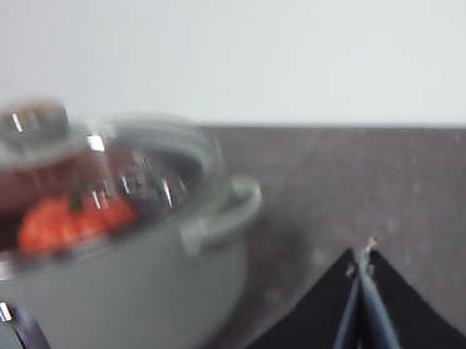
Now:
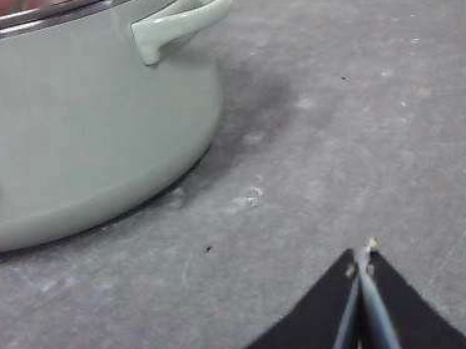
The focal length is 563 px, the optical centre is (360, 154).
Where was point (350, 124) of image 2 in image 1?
hidden
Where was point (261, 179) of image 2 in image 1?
hidden
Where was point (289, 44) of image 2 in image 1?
[304, 190]
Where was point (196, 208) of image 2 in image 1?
out of view
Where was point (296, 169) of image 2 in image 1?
hidden
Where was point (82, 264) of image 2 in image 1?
out of view
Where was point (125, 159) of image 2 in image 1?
[167, 339]
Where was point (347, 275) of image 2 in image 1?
on the gripper
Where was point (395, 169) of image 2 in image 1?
hidden
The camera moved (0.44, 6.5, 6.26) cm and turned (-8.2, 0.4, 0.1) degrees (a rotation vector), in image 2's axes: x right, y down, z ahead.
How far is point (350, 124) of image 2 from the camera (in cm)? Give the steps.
In image 1: hidden, so can't triangulate
Depth by eye ≈ 44.5 cm
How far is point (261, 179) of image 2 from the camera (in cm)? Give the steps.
In image 1: hidden, so can't triangulate
Depth by eye ≈ 38.7 cm
